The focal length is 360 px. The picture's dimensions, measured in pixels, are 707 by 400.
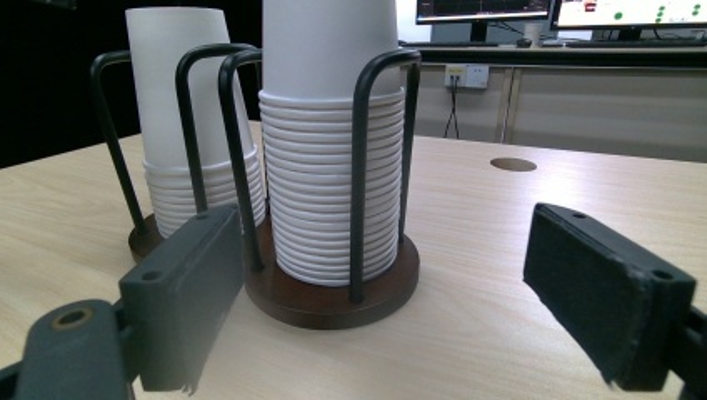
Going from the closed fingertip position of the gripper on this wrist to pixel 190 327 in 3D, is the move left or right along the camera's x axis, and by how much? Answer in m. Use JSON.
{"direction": "left", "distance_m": 0.040}

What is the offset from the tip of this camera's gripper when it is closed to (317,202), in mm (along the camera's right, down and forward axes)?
(-26, -5, 63)

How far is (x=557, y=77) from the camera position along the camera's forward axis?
4.545 ft

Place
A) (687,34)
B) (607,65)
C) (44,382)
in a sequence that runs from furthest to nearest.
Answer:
(687,34) > (607,65) > (44,382)

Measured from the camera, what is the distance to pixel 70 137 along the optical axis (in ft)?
2.73

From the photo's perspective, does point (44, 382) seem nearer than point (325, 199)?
Yes

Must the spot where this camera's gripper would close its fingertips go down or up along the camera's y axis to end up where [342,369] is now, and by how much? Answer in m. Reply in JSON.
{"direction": "down", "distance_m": 0.069}

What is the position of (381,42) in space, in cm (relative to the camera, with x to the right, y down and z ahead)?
(1.2, -6.9, 16.0)

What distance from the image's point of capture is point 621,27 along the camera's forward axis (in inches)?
58.48

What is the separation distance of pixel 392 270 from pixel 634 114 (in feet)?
5.04

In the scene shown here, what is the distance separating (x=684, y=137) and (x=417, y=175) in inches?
56.56

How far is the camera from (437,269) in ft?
0.75

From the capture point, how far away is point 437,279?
220 mm

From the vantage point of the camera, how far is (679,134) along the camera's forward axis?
4.191ft

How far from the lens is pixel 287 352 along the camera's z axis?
0.557ft

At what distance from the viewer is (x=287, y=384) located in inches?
6.07

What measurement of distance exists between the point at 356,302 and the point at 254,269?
6.5cm

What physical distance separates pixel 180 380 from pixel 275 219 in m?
0.13

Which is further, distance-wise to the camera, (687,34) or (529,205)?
(687,34)

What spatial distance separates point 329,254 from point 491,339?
0.09 m

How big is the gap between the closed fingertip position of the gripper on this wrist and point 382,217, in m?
0.08

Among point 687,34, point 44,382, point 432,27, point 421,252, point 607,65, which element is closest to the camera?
point 44,382

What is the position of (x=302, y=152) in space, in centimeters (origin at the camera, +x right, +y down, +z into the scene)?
(-2.3, -2.2, 16.7)

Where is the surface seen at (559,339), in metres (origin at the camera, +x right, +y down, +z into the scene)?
(0.100, 0.068, 0.174)

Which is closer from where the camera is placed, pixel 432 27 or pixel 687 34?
pixel 687 34

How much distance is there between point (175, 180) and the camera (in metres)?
0.21

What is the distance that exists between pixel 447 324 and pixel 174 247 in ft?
0.49
